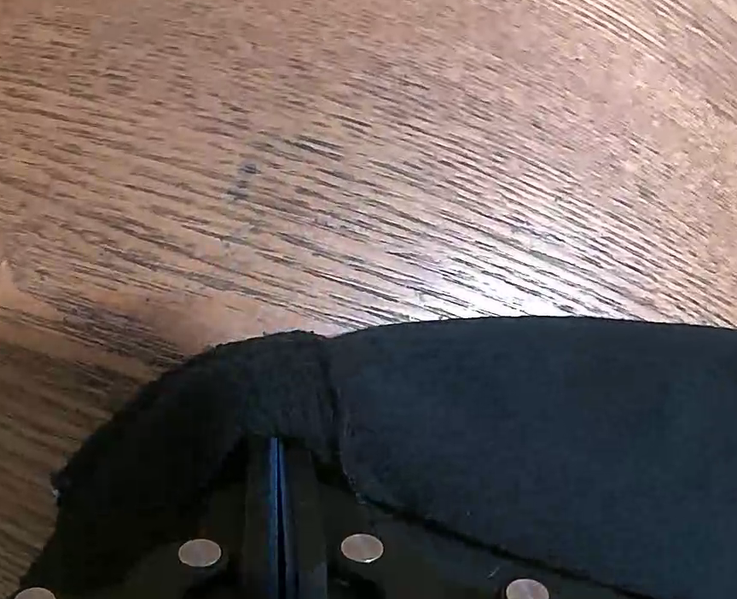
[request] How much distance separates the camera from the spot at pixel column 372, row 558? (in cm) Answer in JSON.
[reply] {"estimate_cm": 7.1}
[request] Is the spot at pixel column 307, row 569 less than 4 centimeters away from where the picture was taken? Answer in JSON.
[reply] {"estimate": false}
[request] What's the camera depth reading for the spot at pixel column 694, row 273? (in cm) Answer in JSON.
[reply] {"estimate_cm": 12.1}
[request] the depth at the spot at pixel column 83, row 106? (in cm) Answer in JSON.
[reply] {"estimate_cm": 12.3}
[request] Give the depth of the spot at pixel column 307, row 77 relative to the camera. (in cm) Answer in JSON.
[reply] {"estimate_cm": 12.4}
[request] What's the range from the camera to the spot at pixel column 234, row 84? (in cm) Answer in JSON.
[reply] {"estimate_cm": 12.4}
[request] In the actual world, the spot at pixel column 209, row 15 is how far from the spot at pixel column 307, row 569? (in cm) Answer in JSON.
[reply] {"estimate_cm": 13.8}
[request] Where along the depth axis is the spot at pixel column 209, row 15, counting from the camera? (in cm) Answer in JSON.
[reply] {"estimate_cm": 12.7}
